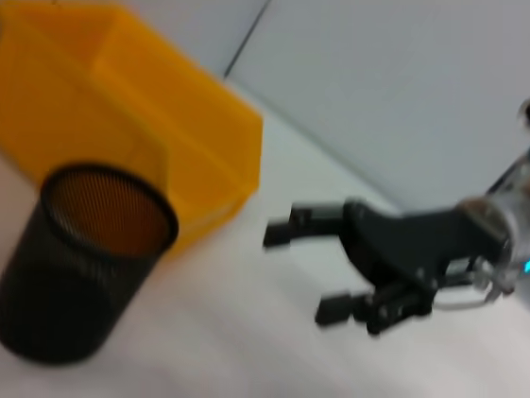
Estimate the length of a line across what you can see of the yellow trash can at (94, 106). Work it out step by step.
Actual size ≈ 24.0 cm
Edges: (1, 33), (232, 215)
Size in pixels = √((232 - 1)² + (215 - 33)²) = 294 px
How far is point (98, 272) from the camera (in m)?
0.32
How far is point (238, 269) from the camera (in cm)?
51.5
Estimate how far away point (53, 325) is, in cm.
33.7
